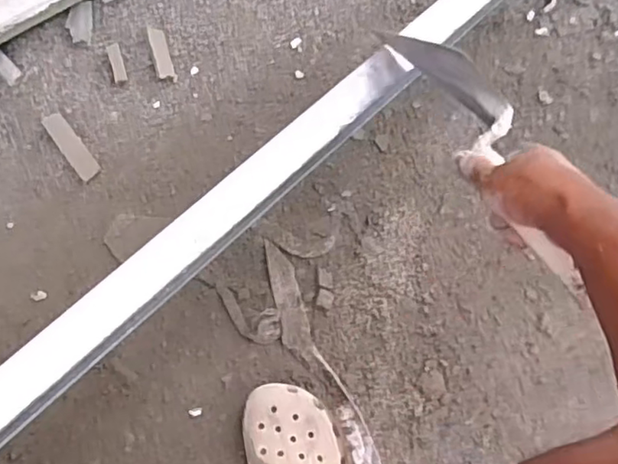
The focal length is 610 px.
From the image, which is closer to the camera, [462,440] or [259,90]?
[462,440]

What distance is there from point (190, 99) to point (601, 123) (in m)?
0.626

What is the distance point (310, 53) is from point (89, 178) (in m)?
0.396

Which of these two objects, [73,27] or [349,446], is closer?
[349,446]

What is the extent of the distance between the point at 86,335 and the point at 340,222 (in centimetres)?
44.2

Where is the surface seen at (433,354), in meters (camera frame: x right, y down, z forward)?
(0.153, 0.157, 0.819)

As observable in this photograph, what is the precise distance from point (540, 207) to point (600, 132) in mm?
595

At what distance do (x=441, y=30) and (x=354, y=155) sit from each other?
0.740 ft

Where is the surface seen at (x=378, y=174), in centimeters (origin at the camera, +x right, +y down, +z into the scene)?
(9.5, -8.2, 91.4)

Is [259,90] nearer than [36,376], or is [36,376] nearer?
[36,376]

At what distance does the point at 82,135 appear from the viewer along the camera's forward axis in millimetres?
815

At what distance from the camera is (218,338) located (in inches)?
30.45

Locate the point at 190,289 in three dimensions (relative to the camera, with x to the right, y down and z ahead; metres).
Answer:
(-0.160, 0.076, 0.794)

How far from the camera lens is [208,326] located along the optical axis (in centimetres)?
77.9

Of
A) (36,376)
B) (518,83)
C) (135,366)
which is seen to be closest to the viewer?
(36,376)

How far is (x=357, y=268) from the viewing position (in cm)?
85.1

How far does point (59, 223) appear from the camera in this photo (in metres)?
0.776

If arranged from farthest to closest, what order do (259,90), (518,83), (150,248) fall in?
(518,83)
(259,90)
(150,248)

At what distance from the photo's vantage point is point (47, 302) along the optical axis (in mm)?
739

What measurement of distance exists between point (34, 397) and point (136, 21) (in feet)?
2.041

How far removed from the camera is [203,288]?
0.797 metres

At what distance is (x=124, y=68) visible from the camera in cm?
86.8

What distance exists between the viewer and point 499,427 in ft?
2.609
